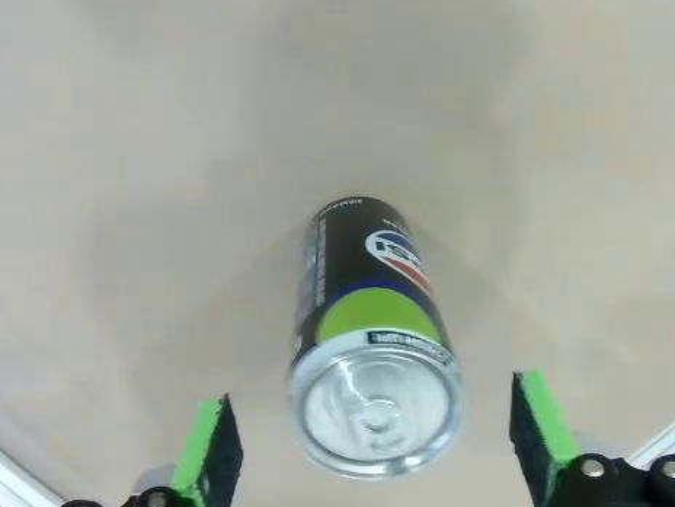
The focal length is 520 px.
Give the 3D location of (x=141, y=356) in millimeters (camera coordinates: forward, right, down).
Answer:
(305, -121, 63)

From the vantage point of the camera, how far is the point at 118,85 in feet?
0.79

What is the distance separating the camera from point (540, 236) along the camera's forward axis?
0.905 ft

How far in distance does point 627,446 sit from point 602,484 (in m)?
0.33

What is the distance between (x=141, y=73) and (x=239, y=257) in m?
0.11

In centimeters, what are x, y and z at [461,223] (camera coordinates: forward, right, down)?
(27.2, 6.6, -1.6)

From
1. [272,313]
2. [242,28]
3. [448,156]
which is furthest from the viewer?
[272,313]

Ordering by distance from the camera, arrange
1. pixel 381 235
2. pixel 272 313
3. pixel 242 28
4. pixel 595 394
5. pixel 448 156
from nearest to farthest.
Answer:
pixel 381 235 → pixel 242 28 → pixel 448 156 → pixel 272 313 → pixel 595 394

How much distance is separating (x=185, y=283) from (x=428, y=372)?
181 millimetres

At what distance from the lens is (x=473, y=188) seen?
0.868 feet

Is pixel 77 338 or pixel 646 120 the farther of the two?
pixel 77 338

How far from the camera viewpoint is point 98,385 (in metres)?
0.31

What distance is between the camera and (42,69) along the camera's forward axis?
235mm

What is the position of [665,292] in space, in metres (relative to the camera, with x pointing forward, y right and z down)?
(0.291, 0.209, 0.025)

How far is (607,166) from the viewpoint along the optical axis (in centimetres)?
25.9

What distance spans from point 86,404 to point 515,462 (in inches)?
11.98

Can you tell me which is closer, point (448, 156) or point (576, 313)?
point (448, 156)

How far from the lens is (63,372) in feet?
1.02

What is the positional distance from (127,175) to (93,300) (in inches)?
3.24

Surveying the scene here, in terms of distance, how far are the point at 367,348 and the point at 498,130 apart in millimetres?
159

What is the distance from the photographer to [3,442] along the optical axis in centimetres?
34.1

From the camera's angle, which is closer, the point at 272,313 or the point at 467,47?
the point at 467,47

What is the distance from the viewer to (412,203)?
0.879 ft
